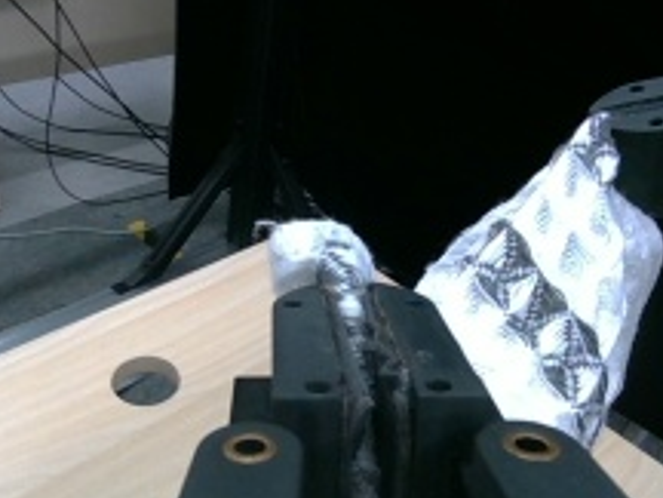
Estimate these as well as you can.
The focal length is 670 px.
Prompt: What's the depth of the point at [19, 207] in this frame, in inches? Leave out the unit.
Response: 65.5

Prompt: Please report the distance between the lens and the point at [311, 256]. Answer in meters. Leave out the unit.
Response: 0.096

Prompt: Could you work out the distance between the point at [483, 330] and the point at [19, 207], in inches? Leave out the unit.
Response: 68.7

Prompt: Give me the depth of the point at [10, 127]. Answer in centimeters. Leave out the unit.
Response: 191.8

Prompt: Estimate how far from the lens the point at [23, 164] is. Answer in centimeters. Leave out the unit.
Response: 181.9

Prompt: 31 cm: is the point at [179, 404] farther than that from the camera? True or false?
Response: True

